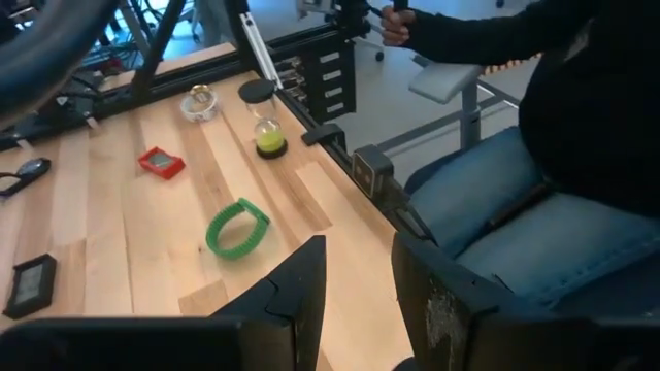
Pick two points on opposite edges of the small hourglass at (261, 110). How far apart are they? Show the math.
Physical size ≈ 10.5 cm
Endpoints: (255, 81), (271, 157)
Apparent size = √((271 - 255)² + (157 - 81)²) = 78 px
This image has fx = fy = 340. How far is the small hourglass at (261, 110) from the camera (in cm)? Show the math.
Depth = focal length × physical size / apparent size = 340 × 10.5 / 78 = 45.8 cm
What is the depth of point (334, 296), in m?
0.319
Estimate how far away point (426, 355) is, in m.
0.079
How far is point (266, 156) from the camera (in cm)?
47.2
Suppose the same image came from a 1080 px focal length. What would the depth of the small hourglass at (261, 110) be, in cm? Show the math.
Depth = focal length × physical size / apparent size = 1080 × 10.5 / 78 = 145.4 cm
